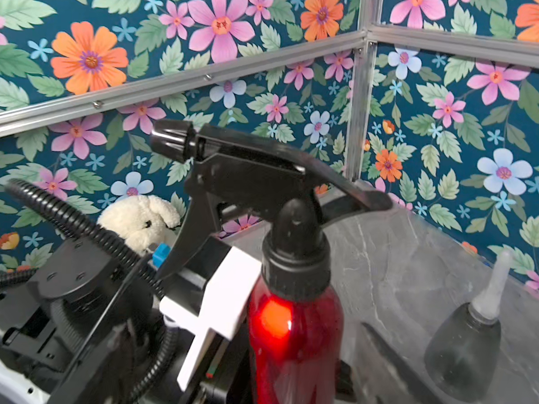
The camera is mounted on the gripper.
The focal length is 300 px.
The horizontal offset in the image from the tool tip to the translucent nozzle seen at x=492, y=284 is 32.7 cm right.
The translucent nozzle seen at x=492, y=284 lies ahead of the gripper tips, along the gripper axis, by 22.3 cm.
